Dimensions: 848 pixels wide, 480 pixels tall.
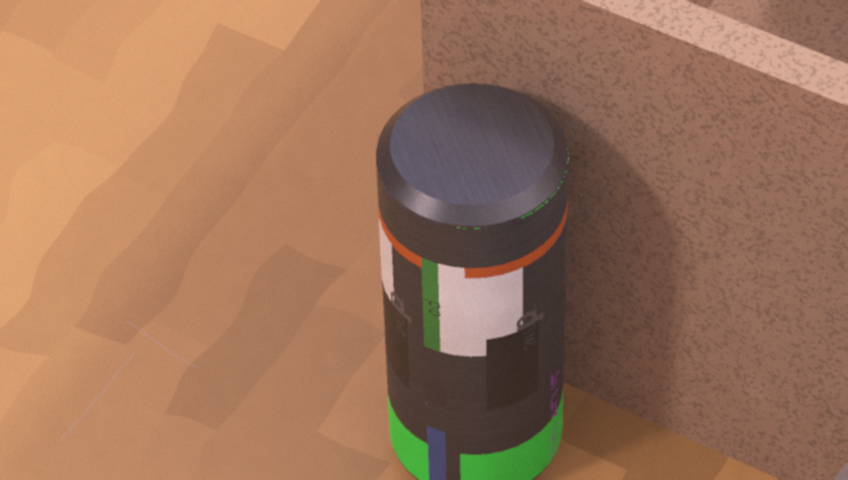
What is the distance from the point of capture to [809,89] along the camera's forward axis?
0.772m

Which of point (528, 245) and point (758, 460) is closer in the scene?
point (528, 245)

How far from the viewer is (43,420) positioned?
3.020 ft

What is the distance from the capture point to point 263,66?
1017mm

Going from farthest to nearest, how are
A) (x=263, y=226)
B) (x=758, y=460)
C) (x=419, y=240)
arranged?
(x=263, y=226) → (x=758, y=460) → (x=419, y=240)

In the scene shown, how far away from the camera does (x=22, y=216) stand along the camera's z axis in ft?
3.200

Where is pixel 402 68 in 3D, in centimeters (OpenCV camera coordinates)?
(-0.7, -5.9, 101.5)

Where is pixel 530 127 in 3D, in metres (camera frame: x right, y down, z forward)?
(0.029, -0.031, 0.815)

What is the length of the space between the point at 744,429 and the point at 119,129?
24.6 centimetres

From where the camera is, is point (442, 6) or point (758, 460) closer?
point (442, 6)

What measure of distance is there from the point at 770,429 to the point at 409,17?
22.6 centimetres

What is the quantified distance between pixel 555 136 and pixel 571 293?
9.0cm

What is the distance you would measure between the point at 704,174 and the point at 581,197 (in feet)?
0.162

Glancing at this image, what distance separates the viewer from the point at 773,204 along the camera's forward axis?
2.664 ft

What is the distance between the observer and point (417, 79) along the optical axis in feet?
3.320

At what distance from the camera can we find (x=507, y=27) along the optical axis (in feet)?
2.691

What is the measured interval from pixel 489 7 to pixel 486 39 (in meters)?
0.013

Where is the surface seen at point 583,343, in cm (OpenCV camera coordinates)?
(4.9, 3.2, 90.6)

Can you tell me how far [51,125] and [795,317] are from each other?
0.288m

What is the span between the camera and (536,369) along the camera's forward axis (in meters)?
0.856

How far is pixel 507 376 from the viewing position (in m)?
0.850

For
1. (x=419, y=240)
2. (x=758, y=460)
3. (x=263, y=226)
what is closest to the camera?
(x=419, y=240)

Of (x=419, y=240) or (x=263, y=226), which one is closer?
(x=419, y=240)
